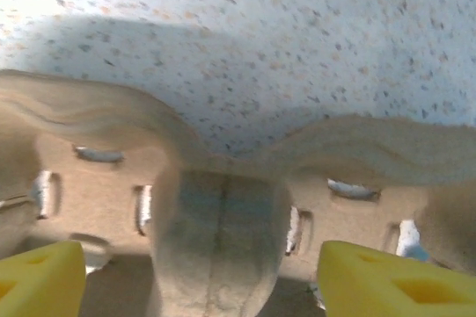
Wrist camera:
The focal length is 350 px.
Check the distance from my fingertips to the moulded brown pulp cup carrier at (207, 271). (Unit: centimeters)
1.6 cm
